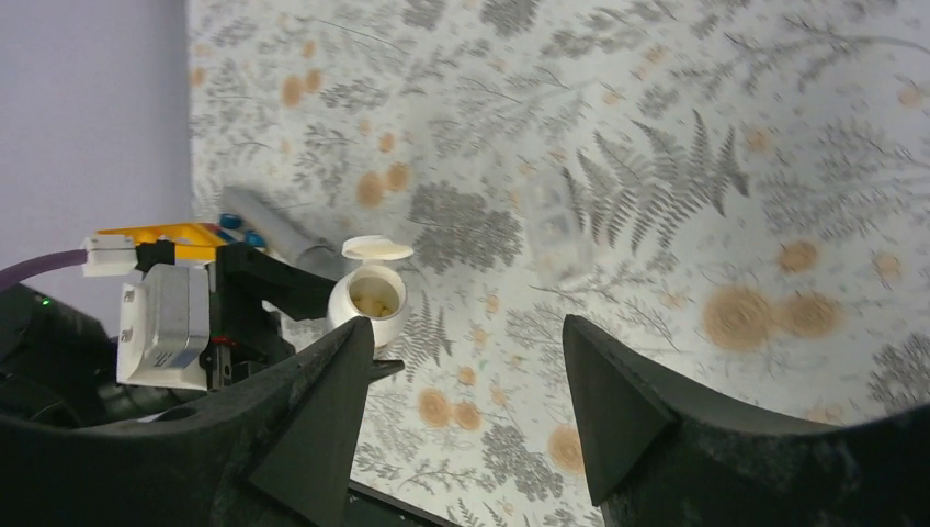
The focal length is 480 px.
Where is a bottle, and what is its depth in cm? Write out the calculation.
Location: (370, 293)
Edge pixels: (338, 283), (406, 301)
Size in pixels = √((406 - 338)² + (301 - 283)²) = 70 px
Real size ≈ 4.2 cm
Depth = focal length · real size / size in pixels = 480 · 4.2 / 70 = 28.8 cm
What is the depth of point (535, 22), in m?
0.40
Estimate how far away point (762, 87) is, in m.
0.31
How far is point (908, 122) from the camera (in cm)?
27.5
